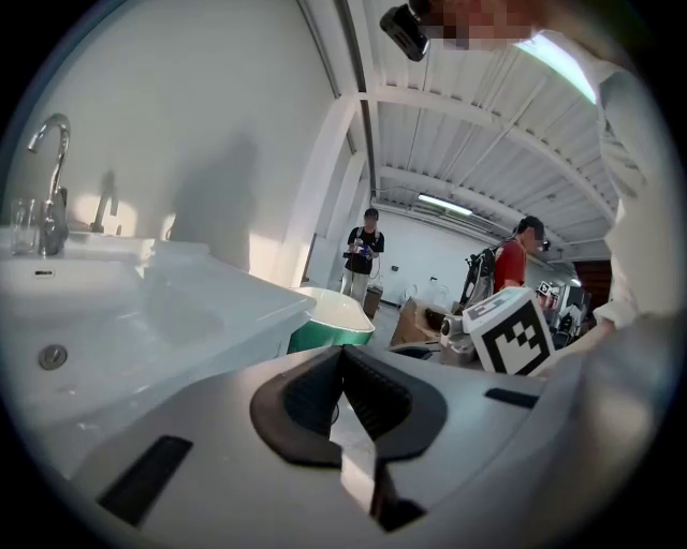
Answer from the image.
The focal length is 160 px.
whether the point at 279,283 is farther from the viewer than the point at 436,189 no
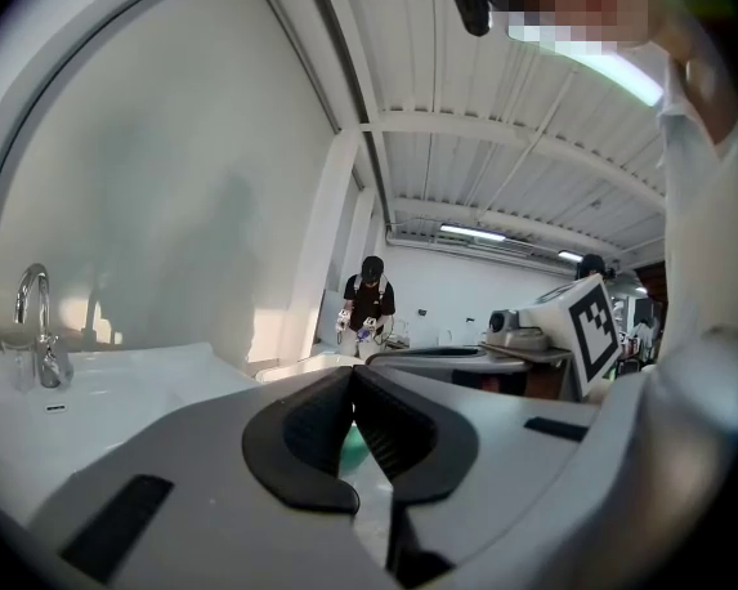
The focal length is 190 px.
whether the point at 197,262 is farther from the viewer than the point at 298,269 no
